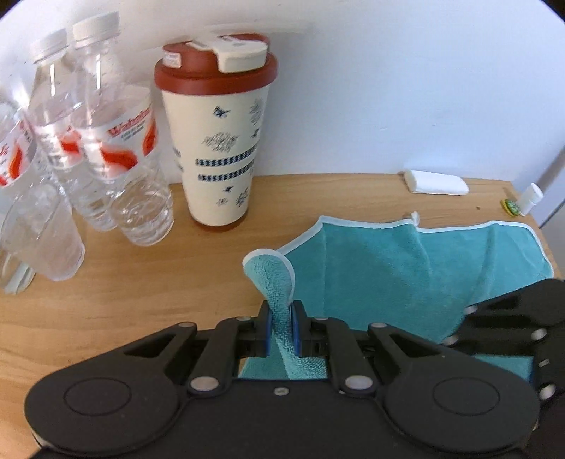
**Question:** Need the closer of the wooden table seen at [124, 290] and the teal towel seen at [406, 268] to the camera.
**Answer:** The wooden table is nearer the lens.

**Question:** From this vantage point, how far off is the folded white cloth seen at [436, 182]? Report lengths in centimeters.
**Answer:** It's roughly 36.9 cm from the lens.

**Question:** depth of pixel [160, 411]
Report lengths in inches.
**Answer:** Looks like 1.7 in.

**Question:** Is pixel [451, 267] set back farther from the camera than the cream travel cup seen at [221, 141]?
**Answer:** yes

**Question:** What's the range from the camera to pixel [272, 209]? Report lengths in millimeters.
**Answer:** Roughly 310 mm from the viewpoint.

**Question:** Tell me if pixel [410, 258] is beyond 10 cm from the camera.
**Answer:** yes

